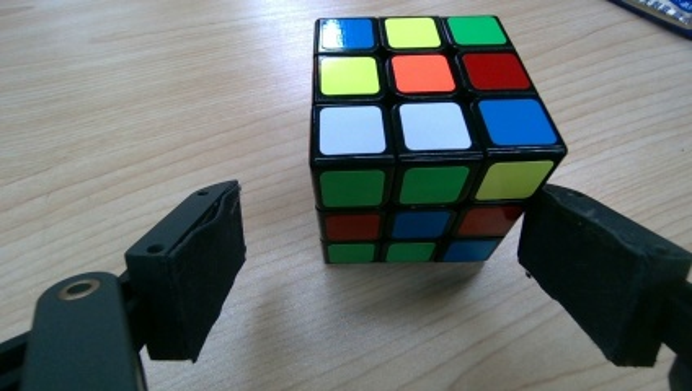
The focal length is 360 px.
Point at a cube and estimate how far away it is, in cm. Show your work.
Pixel: (428, 139)
Edges: (310, 141), (560, 137)
Apparent span = √((560 − 310)² + (141 − 137)²) = 250 px
Real span ≈ 4.9 cm
Depth = focal length × real span / apparent span = 360 × 4.9 / 250 = 7.1 cm
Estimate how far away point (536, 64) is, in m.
0.182
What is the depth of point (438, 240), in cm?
10.7
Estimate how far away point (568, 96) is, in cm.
16.8
